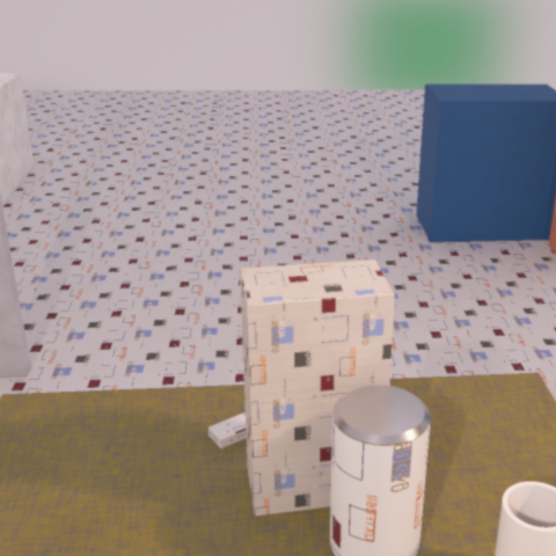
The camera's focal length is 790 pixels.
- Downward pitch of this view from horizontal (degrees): 26°
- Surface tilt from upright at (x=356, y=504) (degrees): 0°
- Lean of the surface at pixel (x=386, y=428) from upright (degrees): 90°
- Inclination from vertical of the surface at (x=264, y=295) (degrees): 90°
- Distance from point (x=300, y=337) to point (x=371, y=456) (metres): 0.096 metres
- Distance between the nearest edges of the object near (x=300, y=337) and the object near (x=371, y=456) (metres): 0.012 metres
